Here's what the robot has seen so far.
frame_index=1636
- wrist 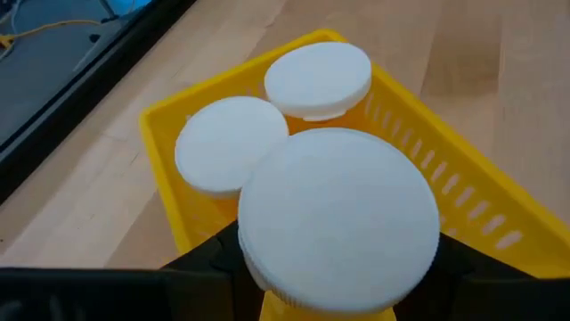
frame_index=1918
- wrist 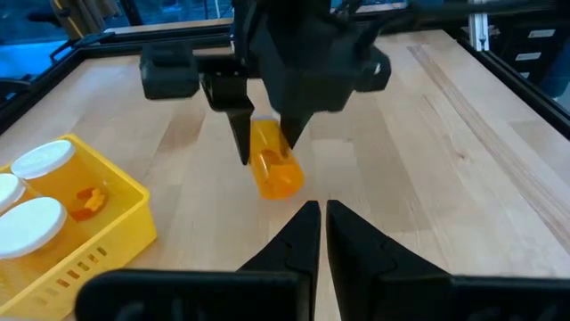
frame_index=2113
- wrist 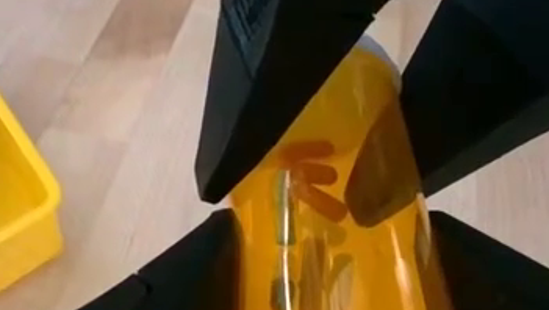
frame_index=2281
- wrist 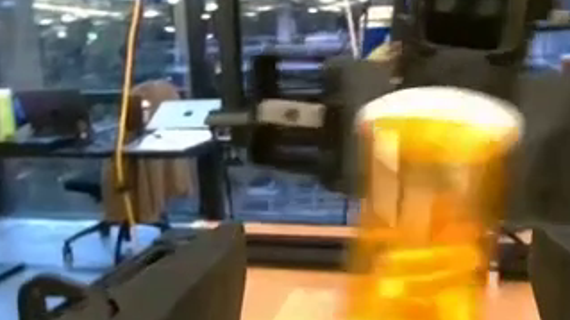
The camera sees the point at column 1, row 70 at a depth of 3693 mm.
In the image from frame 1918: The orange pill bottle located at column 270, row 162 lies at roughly 247 mm from the camera.
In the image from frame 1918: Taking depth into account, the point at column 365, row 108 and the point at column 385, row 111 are 27 mm apart.
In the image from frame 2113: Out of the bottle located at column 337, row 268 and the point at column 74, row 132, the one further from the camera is the point at column 74, row 132.
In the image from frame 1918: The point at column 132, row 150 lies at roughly 353 mm from the camera.
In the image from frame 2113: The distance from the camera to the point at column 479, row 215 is 263 mm.
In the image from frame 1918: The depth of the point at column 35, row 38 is 2720 mm.
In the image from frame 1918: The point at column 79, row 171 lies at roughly 265 mm from the camera.
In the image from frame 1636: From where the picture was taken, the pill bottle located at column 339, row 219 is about 66 mm away.
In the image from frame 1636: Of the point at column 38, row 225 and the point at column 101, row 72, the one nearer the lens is the point at column 38, row 225.
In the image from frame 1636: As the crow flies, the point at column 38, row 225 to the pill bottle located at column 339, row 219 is 202 mm.
